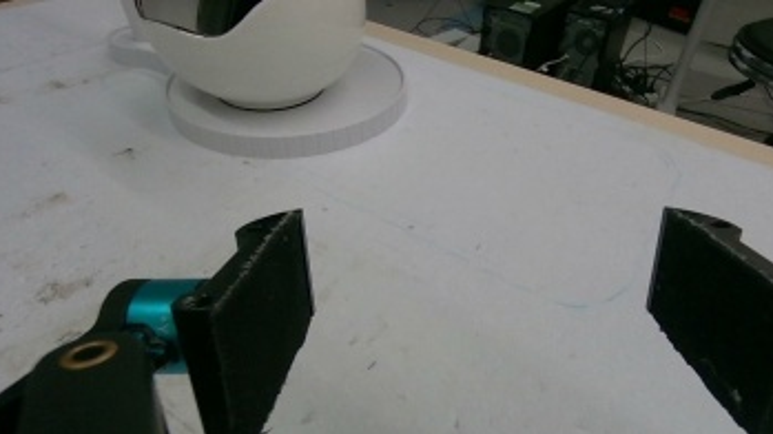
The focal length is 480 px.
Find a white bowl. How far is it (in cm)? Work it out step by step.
Location: (271, 63)
Endpoints: (168, 63), (360, 46)
Apparent size = sqrt((360 - 168)^2 + (63 - 46)^2) = 193 px
Real size ≈ 11.4 cm
Distance = focal length * real size / apparent size = 480 * 11.4 / 193 = 28.4 cm
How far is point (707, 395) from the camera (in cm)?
19.6
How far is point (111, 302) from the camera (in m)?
0.08
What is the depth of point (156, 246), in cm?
23.8
